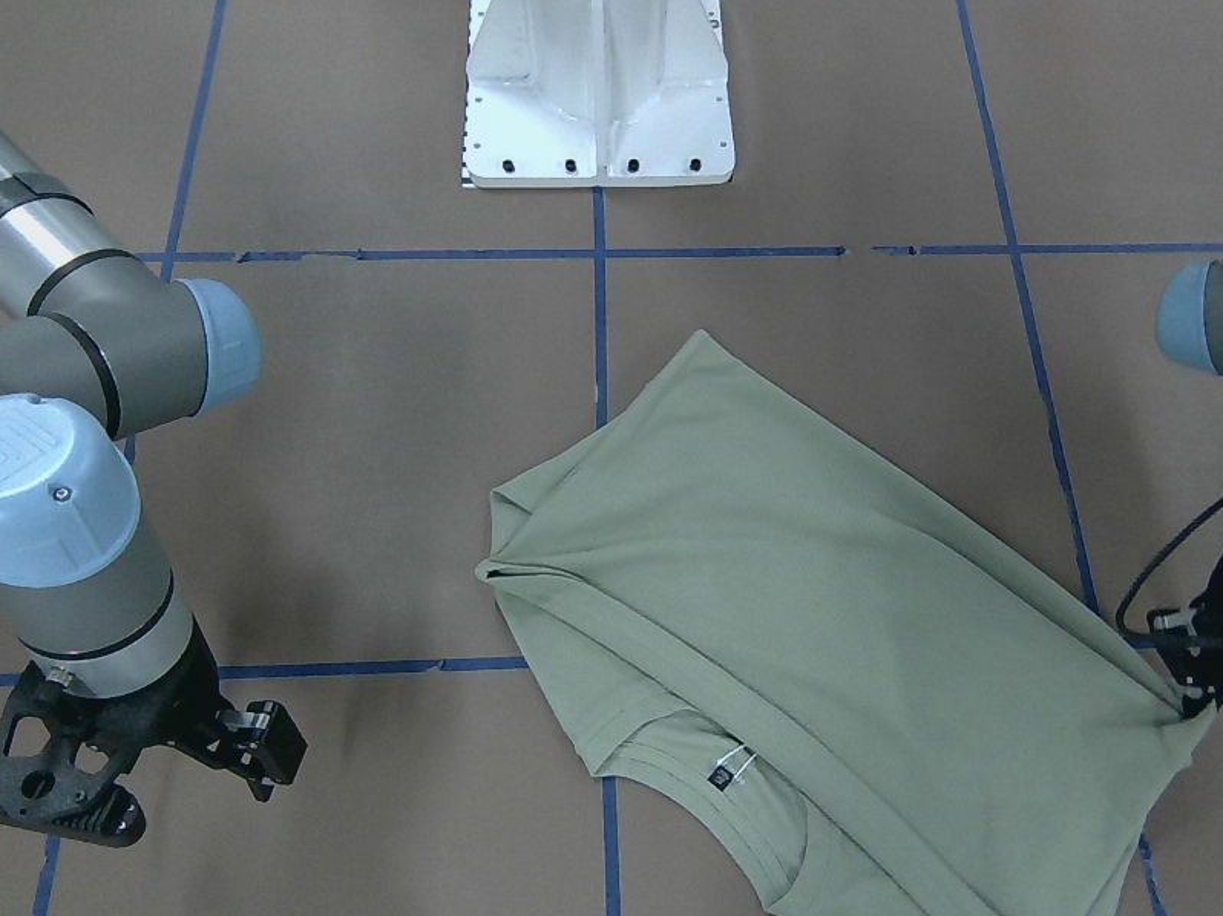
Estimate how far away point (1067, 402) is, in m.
0.963
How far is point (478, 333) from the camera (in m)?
0.960
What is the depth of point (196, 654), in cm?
57.1
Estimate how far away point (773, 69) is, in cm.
111.5
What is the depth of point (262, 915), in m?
0.749
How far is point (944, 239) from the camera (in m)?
1.024
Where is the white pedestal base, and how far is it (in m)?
(580, 72), 0.976 m
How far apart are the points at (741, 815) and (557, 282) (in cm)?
50.7
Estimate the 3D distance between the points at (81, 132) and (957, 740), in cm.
99.1
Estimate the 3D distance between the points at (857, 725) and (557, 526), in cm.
28.6
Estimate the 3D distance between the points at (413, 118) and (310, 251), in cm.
18.8
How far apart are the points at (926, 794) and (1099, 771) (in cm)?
13.3
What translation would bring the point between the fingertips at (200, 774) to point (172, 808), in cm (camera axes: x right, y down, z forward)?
-5.8, 4.5, 8.4
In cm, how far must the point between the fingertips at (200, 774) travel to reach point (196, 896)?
11.9
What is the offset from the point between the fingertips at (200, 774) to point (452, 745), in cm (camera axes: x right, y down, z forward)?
14.2, 0.5, 11.2
